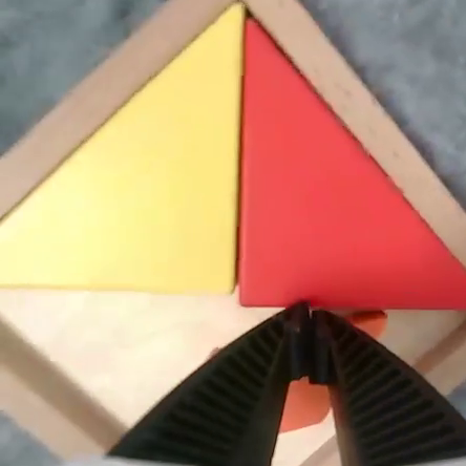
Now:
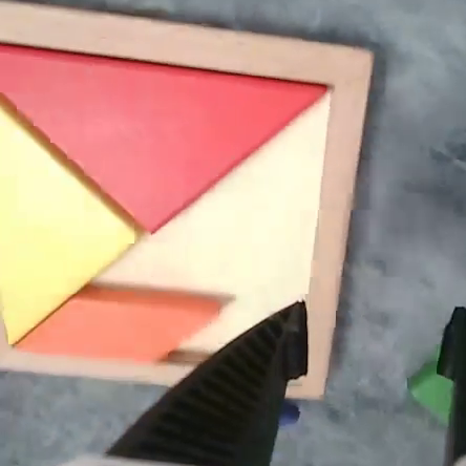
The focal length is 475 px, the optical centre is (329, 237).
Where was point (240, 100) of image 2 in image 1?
[353, 237]
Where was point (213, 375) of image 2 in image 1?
on the gripper
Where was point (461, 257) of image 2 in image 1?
out of view
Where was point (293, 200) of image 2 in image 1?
hidden
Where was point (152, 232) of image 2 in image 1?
hidden
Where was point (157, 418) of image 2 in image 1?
on the gripper
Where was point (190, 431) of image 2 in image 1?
on the gripper
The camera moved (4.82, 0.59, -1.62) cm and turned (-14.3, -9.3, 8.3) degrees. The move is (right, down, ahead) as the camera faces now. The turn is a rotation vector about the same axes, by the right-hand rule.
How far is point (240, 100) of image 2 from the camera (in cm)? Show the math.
Match in image 1: (353, 237)
Lens distortion: small
Corrected for the turn = (353, 237) rotated by (14.3, 9.3, -8.3) degrees = (425, 105)
Shift in x = 425 − 240 = 185 px
Pixels from centre = 425 − 329 = 96 px
Depth = (focal length × move right − pixels from centre × move ahead) ÷ shift = (475 × 4.82 − 96 × (-1.62)) ÷ 185 = (2289.5 − (-155.52)) ÷ 185 = 2445.02 ÷ 185 = 13.2 cm
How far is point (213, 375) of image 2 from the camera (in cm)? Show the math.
Match in image 1: it moves with the camera, so can't triangulate
Depth ≈ 9.7 cm
